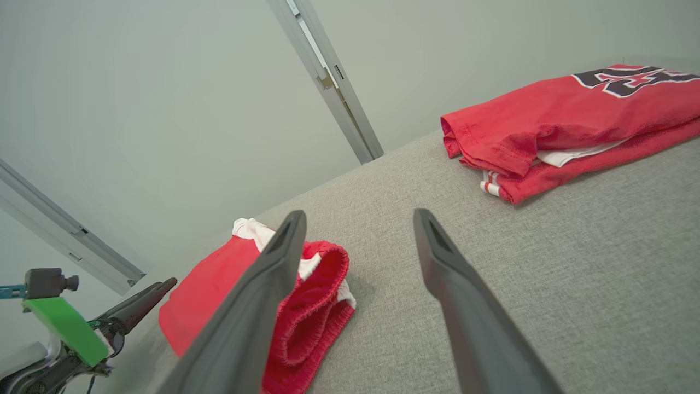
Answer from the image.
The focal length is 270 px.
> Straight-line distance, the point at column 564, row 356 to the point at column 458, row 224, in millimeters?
120 mm
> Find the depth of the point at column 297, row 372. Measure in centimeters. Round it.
20 cm
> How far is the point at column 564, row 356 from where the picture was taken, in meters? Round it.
0.14 m
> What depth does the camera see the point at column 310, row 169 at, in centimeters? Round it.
79 cm
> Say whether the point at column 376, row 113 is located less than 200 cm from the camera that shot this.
yes
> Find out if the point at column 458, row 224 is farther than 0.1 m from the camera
yes
